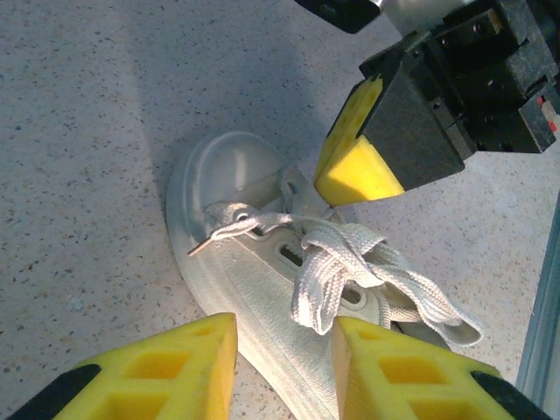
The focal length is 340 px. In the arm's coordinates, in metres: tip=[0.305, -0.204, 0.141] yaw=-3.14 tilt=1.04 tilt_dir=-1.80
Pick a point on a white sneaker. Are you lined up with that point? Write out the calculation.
White sneaker: at (278, 248)
Spot straight below the gripper: (204, 370)
Offset right in the image ≈ 0.024 m
Offset up in the image ≈ 0.058 m
Image right, in the arm's axes = (cos(yaw), sin(yaw)) = (cos(-3.14), sin(-3.14)) = (-1.000, -0.002)
Image up, in the arm's axes = (-sin(yaw), cos(yaw)) = (0.002, -1.000)
Move = offset right * image right + offset up * image up = 0.024 * (-1.000, -0.002) + 0.058 * (0.002, -1.000) = (-0.024, -0.058) m
Goal = tip + move = (0.305, -0.204) + (-0.024, -0.058) = (0.281, -0.262) m
Distance to move = sqrt((-0.024)^2 + (-0.058)^2) = 0.063 m
Lined up (within 0.02 m)? 0.063 >= 0.02, so no
